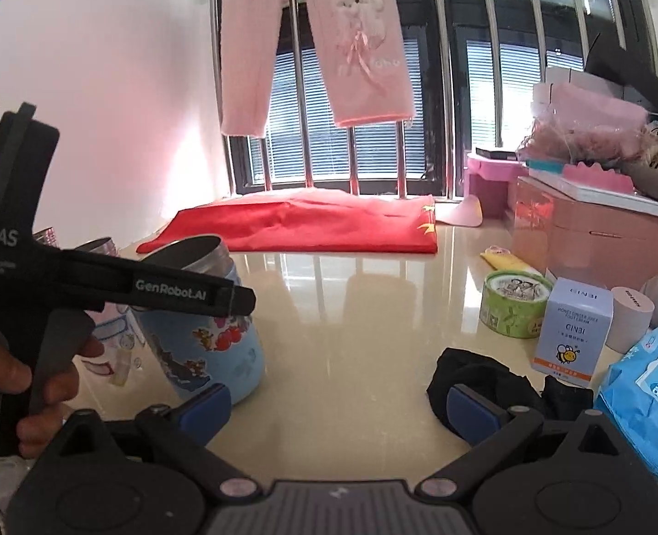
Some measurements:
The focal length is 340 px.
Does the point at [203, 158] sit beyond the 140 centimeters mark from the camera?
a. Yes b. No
b
